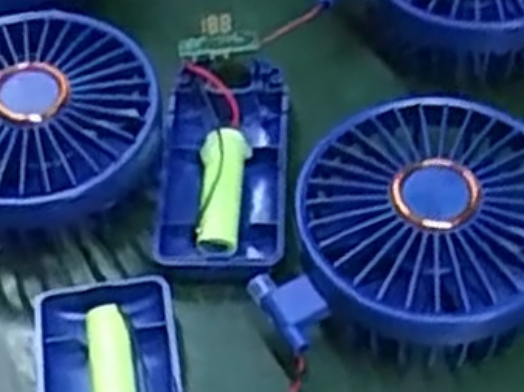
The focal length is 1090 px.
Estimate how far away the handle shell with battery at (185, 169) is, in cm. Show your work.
Endpoints: (250, 59), (243, 283)
Real size ≈ 8.2 cm
Apparent size = √((250 - 243)² + (283 - 59)²) = 224 px
Depth = focal length · real size / apparent size = 1090 · 8.2 / 224 = 39.9 cm
